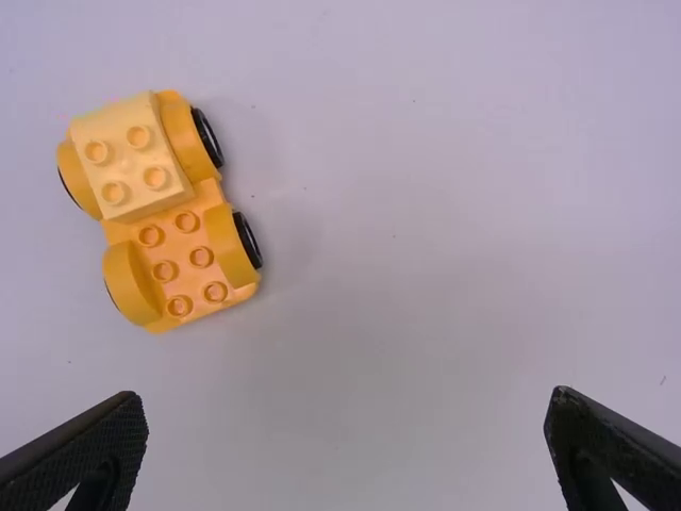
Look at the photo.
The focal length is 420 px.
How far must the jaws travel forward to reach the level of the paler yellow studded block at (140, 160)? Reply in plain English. 0.082 meters ahead.
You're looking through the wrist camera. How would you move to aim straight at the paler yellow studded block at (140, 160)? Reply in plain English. Needs 0.074 meters to the left and 0.040 meters up to point at the paler yellow studded block at (140, 160).
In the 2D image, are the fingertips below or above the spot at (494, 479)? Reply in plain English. In the 2D image, the fingertips are above the spot at (494, 479).
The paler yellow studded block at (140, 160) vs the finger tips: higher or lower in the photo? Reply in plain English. The paler yellow studded block at (140, 160) is higher in the photo.
